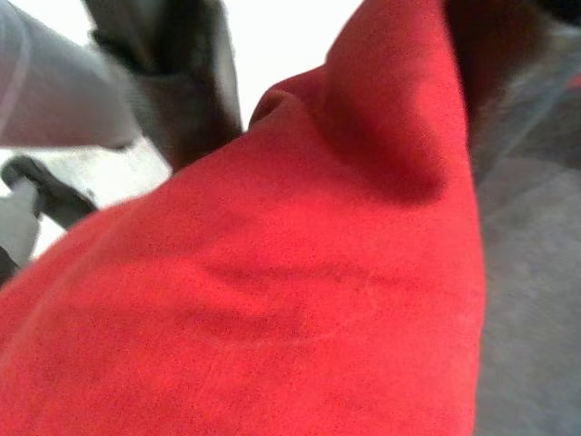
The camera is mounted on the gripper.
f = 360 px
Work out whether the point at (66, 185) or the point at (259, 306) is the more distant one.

The point at (66, 185)

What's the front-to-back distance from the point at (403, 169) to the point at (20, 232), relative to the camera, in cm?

Approx. 40.3 centimetres

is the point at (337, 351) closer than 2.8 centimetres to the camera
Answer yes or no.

No

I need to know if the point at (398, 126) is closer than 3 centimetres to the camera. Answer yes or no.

No

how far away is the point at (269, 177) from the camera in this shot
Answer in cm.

Approx. 6.0 centimetres

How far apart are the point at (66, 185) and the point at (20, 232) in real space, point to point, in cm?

Approx. 18.9 centimetres

